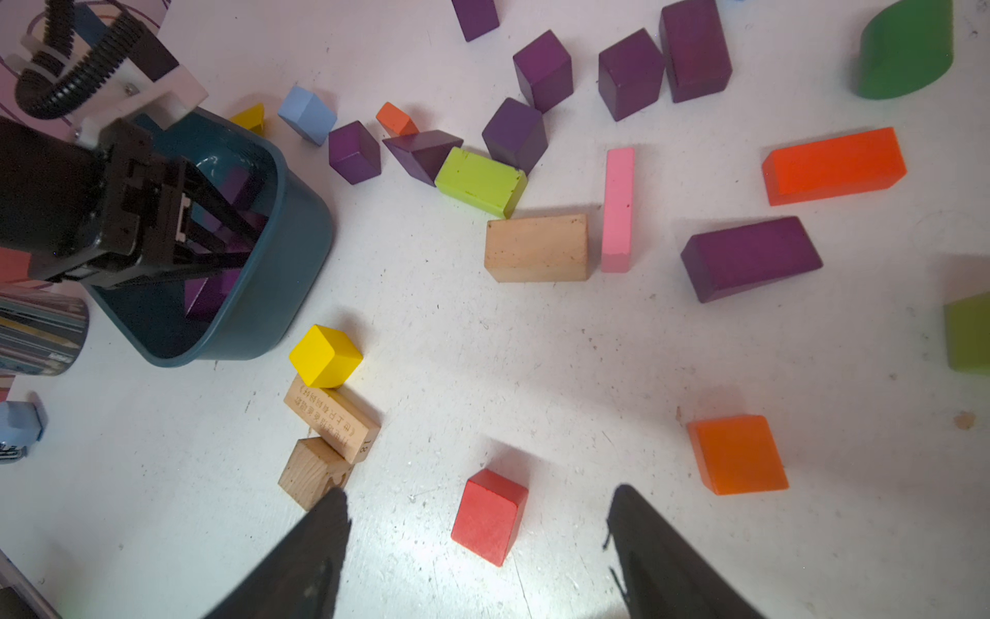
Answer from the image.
If a divider is placed between the red block near (493, 501) and the light blue block near (307, 114), on which side of it in the image does the red block near (493, 501) end up, left or right? Answer in JSON.
Answer: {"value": "right"}
Dragging the mouse pointer from the red block near (493, 501) to the light blue block near (307, 114) in this image, which way would it move, right or left? Answer in JSON.
Answer: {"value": "left"}
Would shoving the yellow cube near (325, 357) leftward bring it closer to the middle of the picture? Answer in JSON.
Answer: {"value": "no"}
